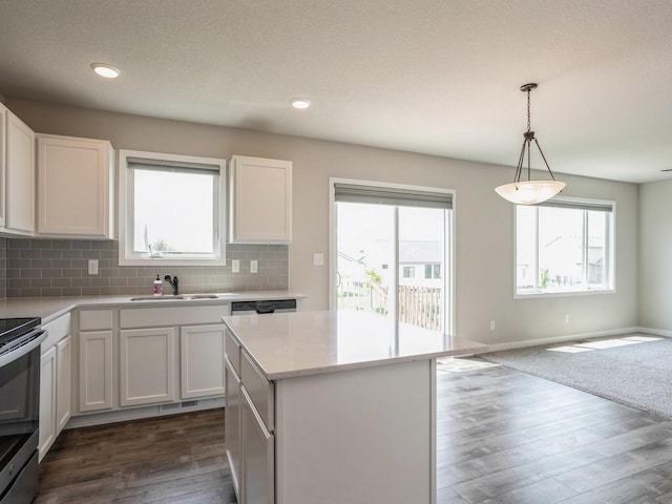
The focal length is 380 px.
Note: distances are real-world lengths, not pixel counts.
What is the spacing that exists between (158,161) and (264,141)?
3.28ft

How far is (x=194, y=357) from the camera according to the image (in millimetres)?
2996

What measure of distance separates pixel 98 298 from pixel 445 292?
12.1 feet

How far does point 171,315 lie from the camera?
9.64ft

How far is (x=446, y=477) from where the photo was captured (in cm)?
214

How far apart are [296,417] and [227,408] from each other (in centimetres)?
103

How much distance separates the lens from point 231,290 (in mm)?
3639

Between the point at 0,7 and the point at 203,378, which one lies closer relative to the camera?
the point at 0,7

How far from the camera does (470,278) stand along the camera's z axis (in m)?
4.87

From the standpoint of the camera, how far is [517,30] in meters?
2.08

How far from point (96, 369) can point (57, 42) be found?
7.01 ft

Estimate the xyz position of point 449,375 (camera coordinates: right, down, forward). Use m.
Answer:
(1.18, 1.28, 3.94)

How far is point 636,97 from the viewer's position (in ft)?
9.68

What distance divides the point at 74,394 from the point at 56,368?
43 cm

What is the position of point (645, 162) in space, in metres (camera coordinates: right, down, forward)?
(3.99, -1.16, 4.90)

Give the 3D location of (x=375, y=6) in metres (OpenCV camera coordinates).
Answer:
(0.20, -1.22, 1.89)

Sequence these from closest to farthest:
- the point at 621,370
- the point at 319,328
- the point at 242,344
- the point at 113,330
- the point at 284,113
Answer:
the point at 242,344
the point at 319,328
the point at 113,330
the point at 284,113
the point at 621,370

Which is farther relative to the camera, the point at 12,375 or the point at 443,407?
the point at 443,407

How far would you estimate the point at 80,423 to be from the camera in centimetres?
280

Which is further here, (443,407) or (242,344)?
(443,407)

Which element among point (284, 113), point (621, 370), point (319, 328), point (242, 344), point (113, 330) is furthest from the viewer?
point (621, 370)

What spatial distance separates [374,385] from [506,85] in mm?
2446

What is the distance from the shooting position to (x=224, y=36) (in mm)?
2154
